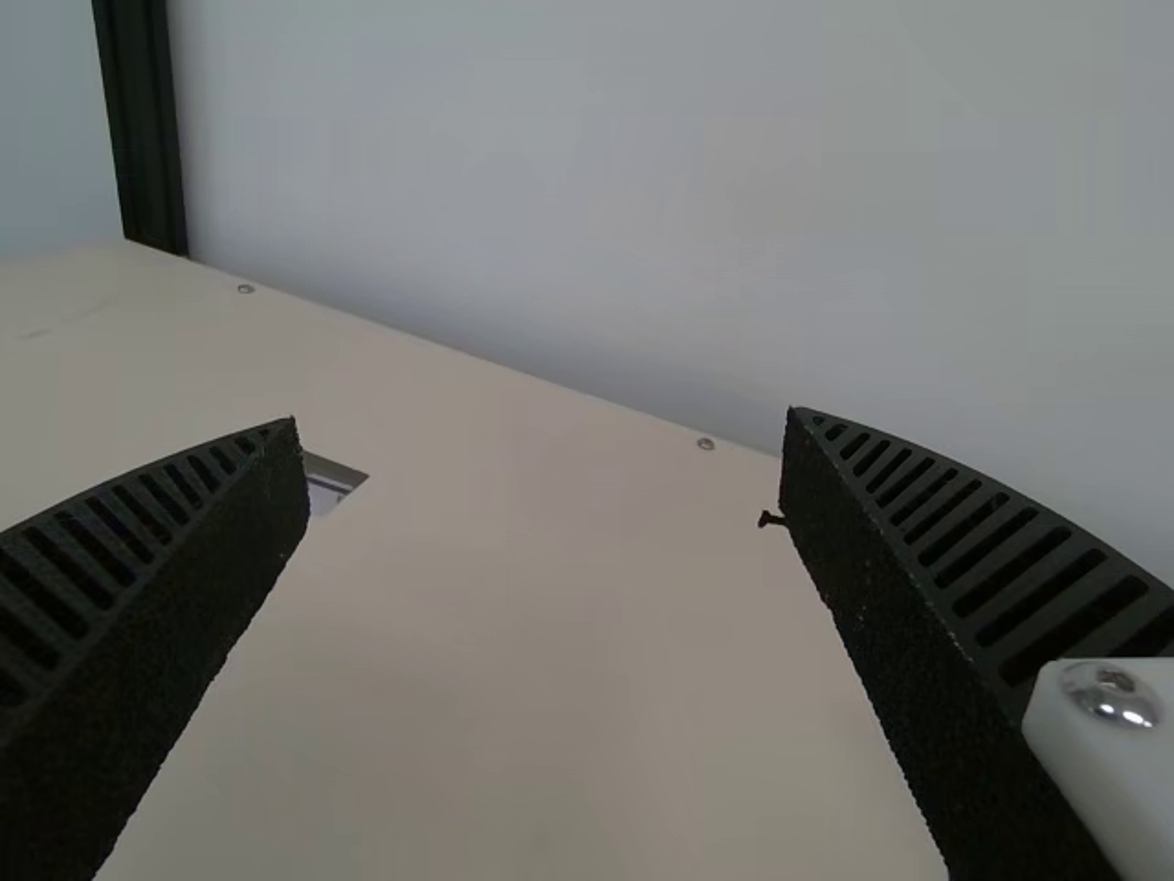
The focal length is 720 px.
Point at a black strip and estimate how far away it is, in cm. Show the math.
Pixel: (132, 26)
Endpoints: (111, 130), (177, 124)
Apparent size = sqrt((177 - 111)^2 + (130 - 124)^2) = 66 px
Actual size: about 5.6 cm
Distance = focal length * actual size / apparent size = 720 * 5.6 / 66 = 61.1 cm
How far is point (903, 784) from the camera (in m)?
0.34
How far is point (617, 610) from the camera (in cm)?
40.1
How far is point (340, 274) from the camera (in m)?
0.68
